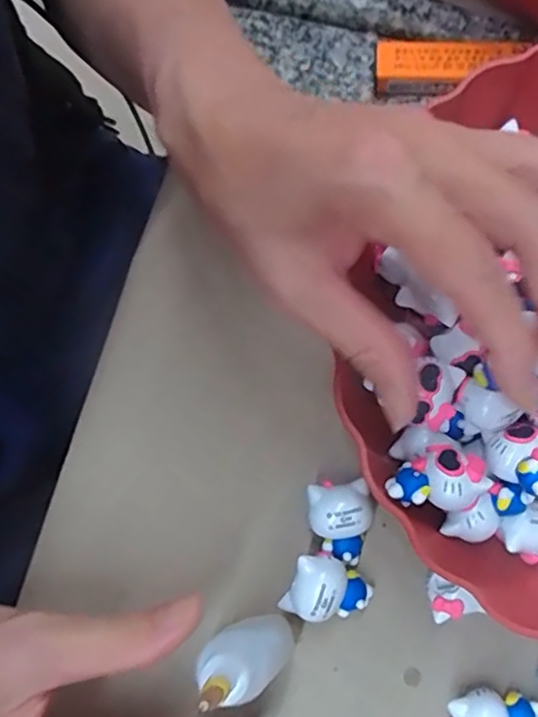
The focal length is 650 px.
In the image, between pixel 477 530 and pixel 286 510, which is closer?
pixel 477 530

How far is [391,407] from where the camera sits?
0.667ft

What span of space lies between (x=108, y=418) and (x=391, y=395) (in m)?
0.151

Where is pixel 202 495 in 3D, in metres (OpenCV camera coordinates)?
(-0.028, 0.064, 0.300)

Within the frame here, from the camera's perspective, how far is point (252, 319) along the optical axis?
12.01 inches

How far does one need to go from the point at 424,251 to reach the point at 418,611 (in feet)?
0.527

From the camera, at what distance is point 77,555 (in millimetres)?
292

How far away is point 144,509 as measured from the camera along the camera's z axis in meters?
0.300

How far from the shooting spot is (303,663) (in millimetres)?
257

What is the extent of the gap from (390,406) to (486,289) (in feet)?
0.179

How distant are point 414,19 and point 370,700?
32.4cm

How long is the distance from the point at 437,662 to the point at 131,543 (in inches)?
5.59

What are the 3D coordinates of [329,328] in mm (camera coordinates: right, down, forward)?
(20, -9, 202)

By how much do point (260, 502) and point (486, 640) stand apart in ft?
0.374

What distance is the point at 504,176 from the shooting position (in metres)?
0.176

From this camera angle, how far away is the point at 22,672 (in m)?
0.212

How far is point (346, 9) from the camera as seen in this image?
13.48 inches

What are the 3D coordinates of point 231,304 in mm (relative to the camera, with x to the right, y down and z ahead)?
(-15, -24, 310)

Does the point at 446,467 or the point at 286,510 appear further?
the point at 286,510

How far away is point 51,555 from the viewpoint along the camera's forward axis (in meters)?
0.291
